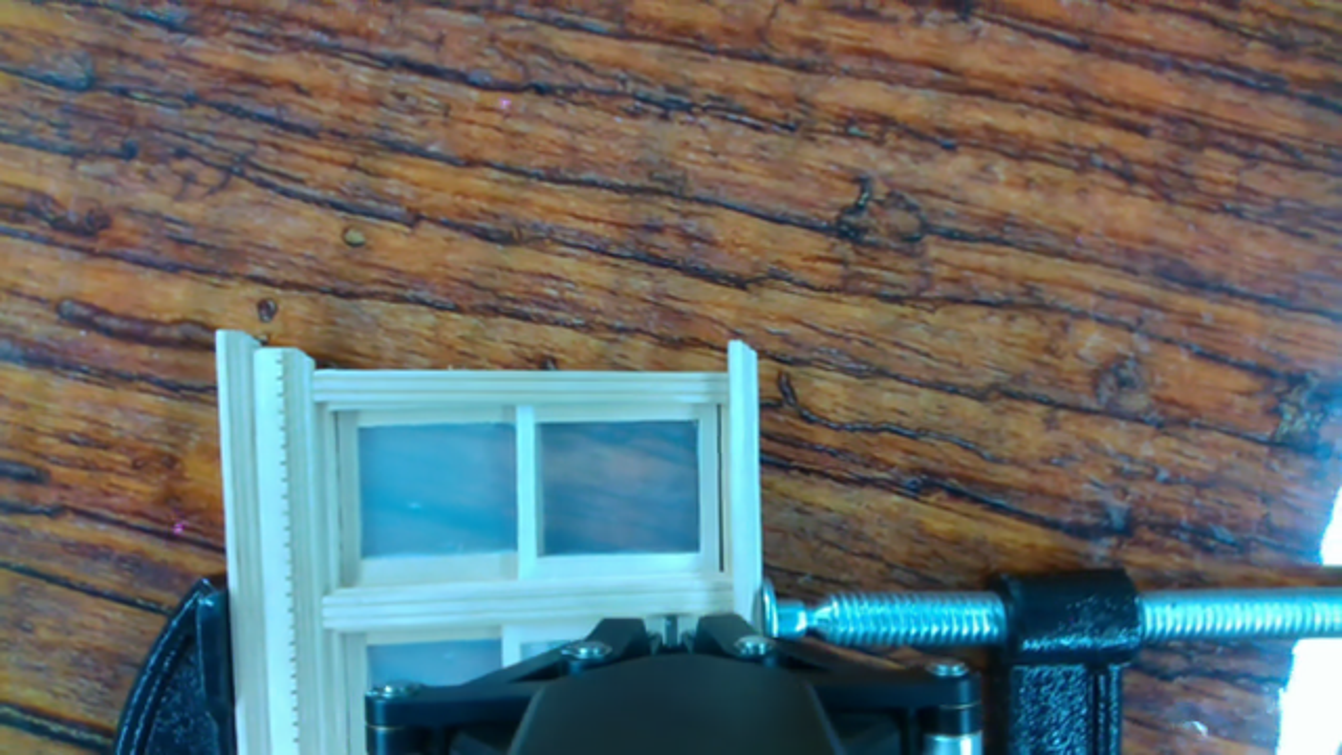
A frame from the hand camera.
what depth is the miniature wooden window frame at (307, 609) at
I'd say 266 millimetres.
